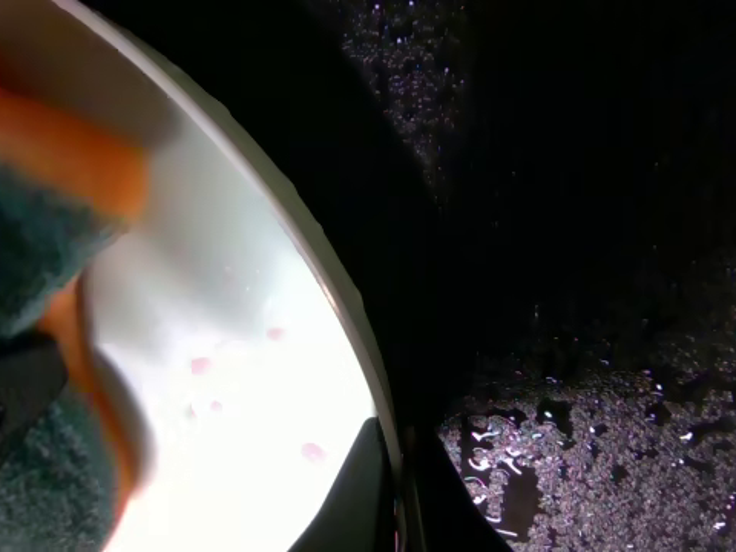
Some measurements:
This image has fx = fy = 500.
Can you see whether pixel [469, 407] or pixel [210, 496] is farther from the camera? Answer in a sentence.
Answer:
When pixel [469, 407] and pixel [210, 496] are compared by camera distance, the farther is pixel [210, 496].
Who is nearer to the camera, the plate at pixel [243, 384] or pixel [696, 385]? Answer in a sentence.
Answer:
Out of the plate at pixel [243, 384] and pixel [696, 385], closest to the camera is pixel [696, 385].
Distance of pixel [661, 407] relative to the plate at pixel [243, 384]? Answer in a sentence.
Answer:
A string stretched from the plate at pixel [243, 384] to pixel [661, 407] would measure 8.0 cm.
